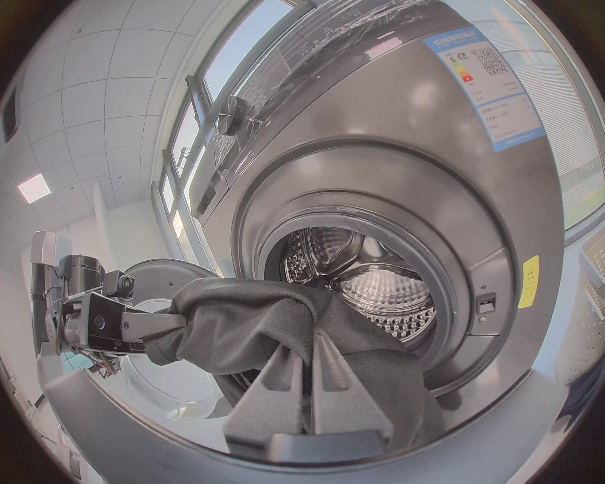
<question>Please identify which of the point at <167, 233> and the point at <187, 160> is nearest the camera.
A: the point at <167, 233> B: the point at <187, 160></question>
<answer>B: the point at <187, 160></answer>
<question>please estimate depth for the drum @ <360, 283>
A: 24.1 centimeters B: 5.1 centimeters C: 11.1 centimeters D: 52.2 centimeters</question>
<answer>D: 52.2 centimeters</answer>
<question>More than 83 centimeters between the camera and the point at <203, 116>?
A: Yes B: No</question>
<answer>A: Yes</answer>
